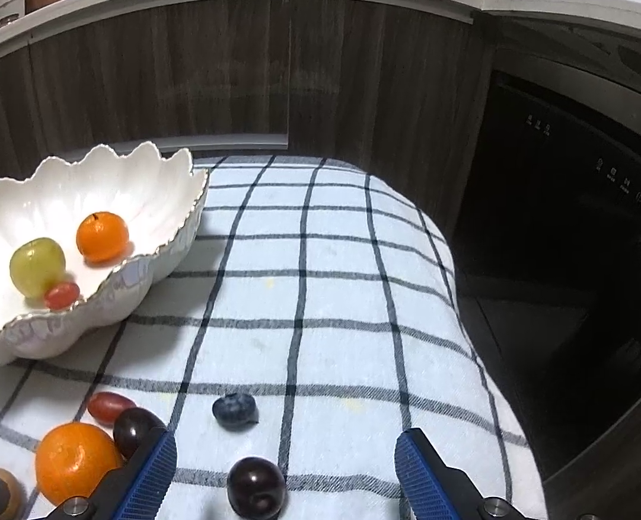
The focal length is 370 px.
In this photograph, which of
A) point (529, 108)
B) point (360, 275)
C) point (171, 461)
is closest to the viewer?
point (171, 461)

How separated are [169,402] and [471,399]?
0.167m

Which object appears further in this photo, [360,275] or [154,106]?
[154,106]

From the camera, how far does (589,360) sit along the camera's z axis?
1.192 feet

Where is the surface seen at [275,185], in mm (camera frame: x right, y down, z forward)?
(-48, -84, 396)

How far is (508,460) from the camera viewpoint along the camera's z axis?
15.3 cm

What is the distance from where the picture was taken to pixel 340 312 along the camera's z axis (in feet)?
0.778

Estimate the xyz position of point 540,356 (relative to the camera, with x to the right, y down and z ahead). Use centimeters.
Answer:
(34.6, 13.1, 47.9)

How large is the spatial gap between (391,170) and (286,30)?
37.5 cm

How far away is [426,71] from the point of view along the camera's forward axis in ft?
2.163

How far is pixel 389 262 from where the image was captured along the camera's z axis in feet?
0.939

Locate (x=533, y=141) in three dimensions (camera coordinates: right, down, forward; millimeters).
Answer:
(346, -209, 505)

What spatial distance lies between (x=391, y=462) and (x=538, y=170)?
533 mm

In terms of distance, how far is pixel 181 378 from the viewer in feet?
0.613

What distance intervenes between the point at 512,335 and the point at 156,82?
83.5cm

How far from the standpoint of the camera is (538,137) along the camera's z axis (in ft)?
1.601

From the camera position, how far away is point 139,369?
0.623 ft

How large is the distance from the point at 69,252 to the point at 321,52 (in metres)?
0.586

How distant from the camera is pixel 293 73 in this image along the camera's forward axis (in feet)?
2.173

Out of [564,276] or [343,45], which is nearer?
[564,276]

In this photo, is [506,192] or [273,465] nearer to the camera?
[273,465]

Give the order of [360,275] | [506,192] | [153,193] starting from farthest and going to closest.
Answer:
[506,192] > [153,193] > [360,275]
